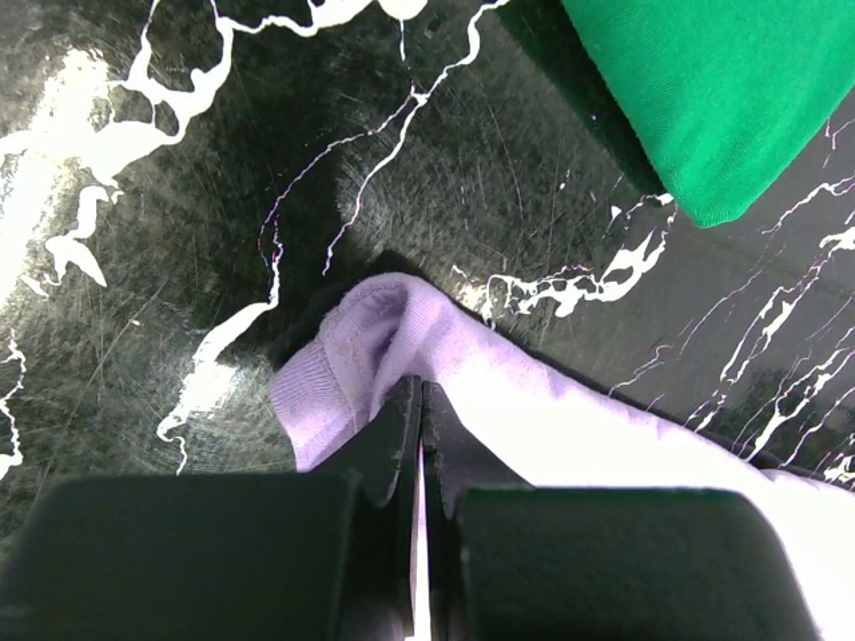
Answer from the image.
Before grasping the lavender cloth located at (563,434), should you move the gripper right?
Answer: Yes.
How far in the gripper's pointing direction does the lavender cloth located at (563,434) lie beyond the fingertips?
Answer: 0.3 inches.
